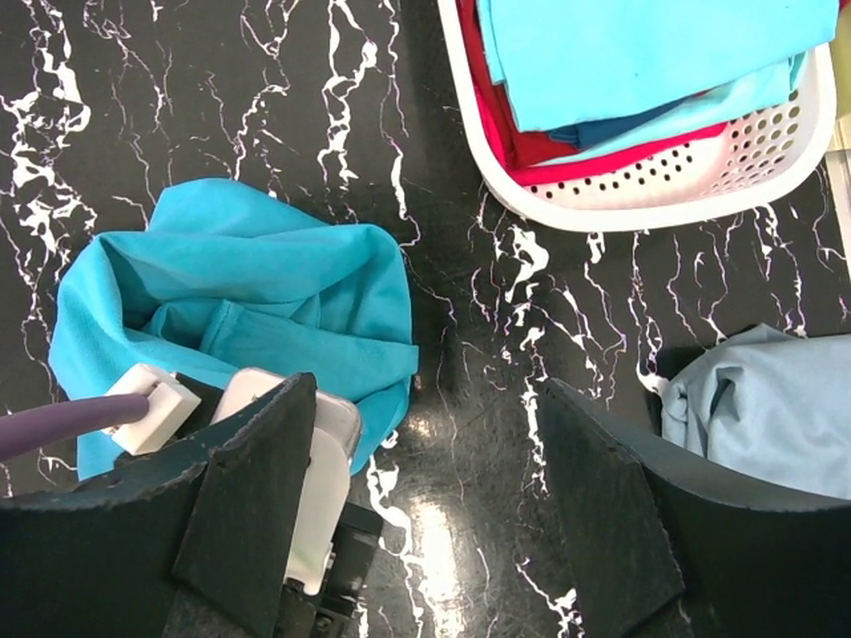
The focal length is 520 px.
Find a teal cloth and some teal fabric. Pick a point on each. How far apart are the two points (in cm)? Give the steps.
Teal cloth: at (234, 282), depth ≈ 29.1 cm
Teal fabric: at (580, 60), depth ≈ 32.0 cm
Difference across the image ≈ 24.6 cm
Depth difference = 32.0 - 29.1 = 2.9 cm
Total distance = sqrt(difference across the image^2 + depth difference^2) = sqrt(24.6^2 + 2.9^2) = 24.8 cm
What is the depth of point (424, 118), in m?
0.39
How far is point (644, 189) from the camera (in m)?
0.40
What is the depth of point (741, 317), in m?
0.41
